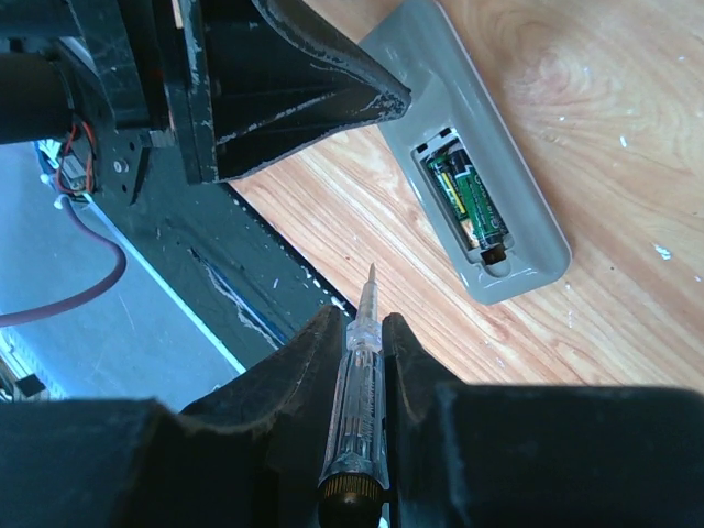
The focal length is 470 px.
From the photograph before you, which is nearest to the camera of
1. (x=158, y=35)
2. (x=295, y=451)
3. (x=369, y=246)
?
(x=295, y=451)

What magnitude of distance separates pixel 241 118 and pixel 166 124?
0.074ft

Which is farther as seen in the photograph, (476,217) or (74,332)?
(74,332)

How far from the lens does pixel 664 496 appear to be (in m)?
0.028

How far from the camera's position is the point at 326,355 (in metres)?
0.104

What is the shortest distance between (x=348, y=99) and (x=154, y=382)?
0.402 metres

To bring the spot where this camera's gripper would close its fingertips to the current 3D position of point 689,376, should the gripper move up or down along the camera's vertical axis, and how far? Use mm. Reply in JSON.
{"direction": "down", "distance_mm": 30}

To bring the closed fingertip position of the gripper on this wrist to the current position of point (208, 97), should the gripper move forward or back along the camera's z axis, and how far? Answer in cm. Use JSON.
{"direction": "back", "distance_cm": 2.0}

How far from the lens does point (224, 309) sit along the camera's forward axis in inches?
14.14

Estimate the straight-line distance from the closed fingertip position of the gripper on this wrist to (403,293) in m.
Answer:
0.114

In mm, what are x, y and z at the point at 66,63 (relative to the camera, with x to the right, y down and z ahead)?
(-213, -151, 363)

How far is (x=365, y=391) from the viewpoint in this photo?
106mm

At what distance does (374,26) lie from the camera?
8.59 inches

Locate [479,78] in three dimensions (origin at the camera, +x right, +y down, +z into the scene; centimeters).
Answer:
(5.1, -7.4, 18.4)

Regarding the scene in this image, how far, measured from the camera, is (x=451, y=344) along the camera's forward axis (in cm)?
25.3

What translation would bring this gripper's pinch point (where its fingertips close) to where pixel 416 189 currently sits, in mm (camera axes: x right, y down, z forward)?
(26, -51, 62)

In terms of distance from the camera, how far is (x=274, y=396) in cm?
8.0

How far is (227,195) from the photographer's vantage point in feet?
1.049

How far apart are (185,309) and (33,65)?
0.684 feet

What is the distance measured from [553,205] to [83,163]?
1.219 ft

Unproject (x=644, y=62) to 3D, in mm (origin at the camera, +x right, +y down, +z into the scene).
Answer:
(105, -73, 162)

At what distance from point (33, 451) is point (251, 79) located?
126mm

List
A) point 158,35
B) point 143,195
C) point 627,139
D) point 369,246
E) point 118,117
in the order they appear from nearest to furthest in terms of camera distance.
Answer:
point 158,35 < point 118,117 < point 627,139 < point 369,246 < point 143,195

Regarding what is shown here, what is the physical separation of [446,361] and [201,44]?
199 mm

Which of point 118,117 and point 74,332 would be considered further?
point 74,332

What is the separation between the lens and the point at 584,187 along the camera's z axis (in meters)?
0.187
